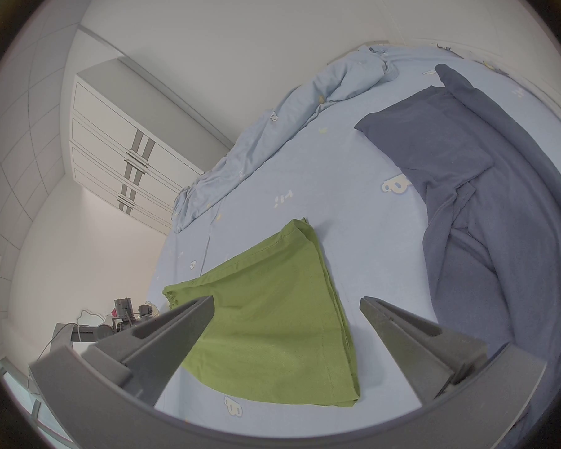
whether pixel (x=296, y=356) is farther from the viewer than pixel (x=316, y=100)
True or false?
False

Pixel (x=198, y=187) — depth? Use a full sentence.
The z-distance from the camera to pixel (x=198, y=187) is 809 mm.

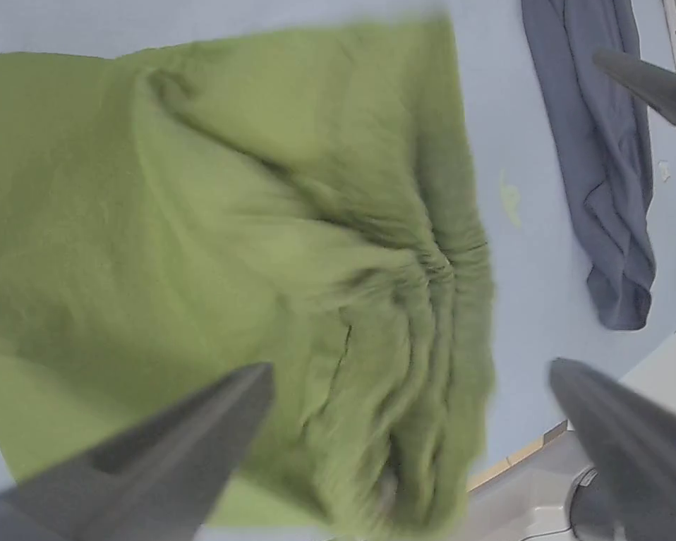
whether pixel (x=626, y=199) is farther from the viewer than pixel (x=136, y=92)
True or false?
True

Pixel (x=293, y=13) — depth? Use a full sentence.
The z-distance from the camera to pixel (x=293, y=13) is 216 mm.

